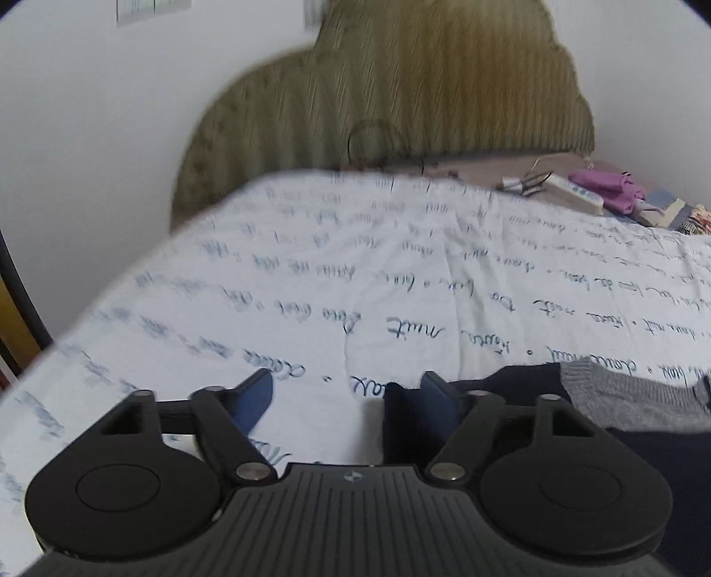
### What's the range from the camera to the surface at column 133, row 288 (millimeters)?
Around 315 mm

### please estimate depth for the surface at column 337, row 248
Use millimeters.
Around 366 mm

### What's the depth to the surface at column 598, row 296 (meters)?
Around 0.282 m

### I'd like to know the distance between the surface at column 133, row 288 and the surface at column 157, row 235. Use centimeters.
Around 42.6 cm

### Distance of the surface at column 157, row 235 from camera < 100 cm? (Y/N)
Y

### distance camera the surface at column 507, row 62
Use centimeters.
Around 84.0 cm

